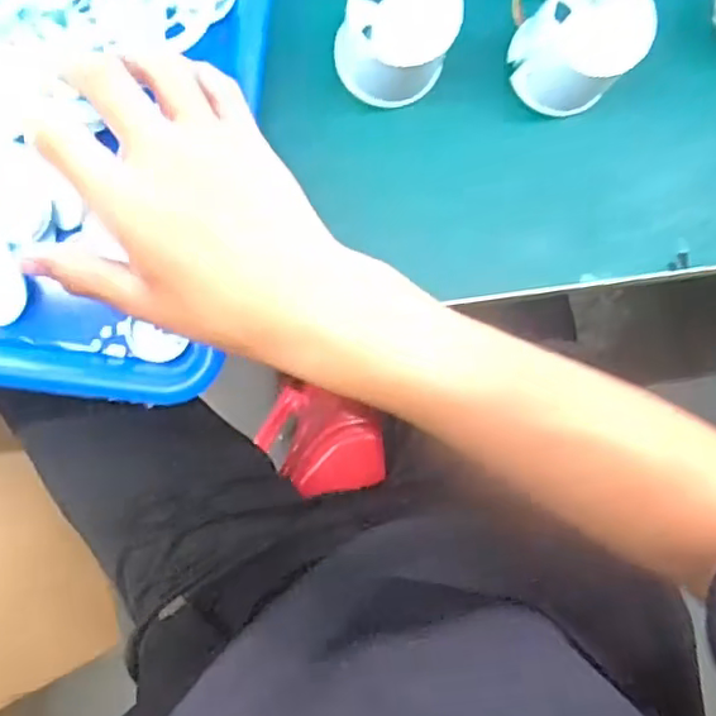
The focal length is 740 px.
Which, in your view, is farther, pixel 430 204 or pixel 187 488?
pixel 187 488

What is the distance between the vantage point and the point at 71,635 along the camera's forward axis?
691mm

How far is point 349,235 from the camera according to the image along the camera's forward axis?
1.389ft

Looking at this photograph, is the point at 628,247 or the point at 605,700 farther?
the point at 628,247

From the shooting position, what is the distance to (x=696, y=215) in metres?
0.40

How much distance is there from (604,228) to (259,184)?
0.20 meters

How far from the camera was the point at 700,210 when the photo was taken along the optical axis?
15.89 inches

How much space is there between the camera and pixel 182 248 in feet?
0.94

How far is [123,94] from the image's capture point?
0.983ft

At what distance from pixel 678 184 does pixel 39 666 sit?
0.66m

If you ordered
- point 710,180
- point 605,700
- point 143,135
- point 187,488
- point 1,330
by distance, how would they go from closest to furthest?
point 605,700
point 143,135
point 1,330
point 710,180
point 187,488

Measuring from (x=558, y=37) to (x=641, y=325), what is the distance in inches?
36.43

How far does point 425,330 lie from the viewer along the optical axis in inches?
12.53

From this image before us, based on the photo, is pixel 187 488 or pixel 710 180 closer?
pixel 710 180

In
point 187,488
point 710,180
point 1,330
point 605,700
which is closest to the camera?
point 605,700

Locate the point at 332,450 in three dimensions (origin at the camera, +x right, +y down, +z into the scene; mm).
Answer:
(-24, 86, 682)

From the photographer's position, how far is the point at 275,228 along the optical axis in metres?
0.30

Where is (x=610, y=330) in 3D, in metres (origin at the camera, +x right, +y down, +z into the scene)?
(0.390, -0.042, 1.151)

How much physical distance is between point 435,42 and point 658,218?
15.5cm

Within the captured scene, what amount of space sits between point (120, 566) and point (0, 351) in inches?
10.25

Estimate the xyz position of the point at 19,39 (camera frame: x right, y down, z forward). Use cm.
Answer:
(-16.0, -15.1, 35.0)

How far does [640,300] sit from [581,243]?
2.827ft

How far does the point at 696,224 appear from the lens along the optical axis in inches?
15.86
